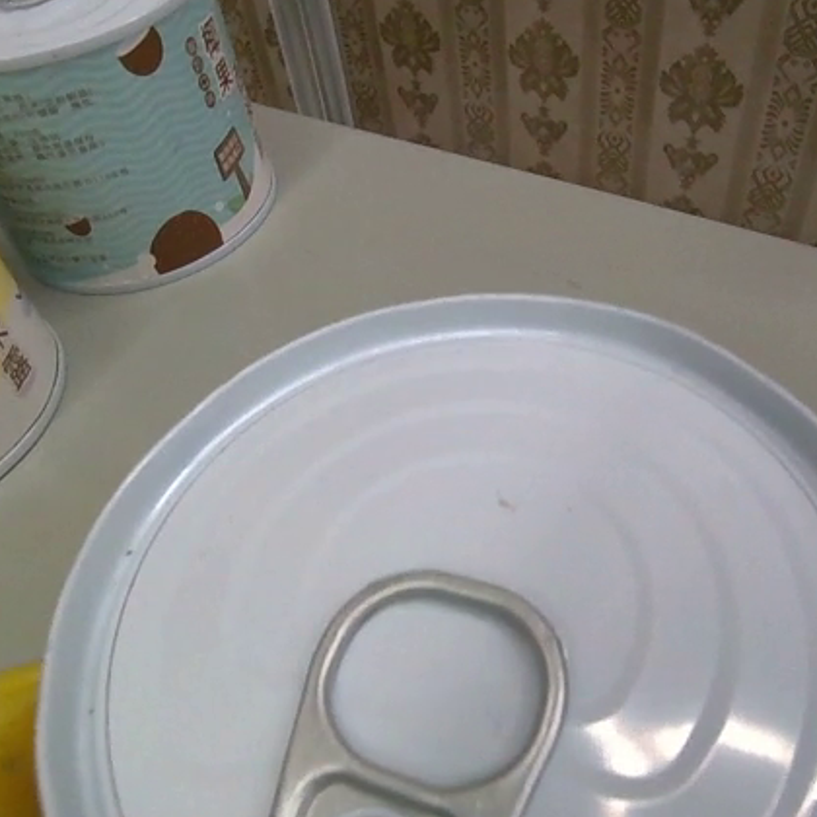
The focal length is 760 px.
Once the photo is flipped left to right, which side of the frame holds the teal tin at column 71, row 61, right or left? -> right
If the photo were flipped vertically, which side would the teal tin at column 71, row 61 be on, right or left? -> left
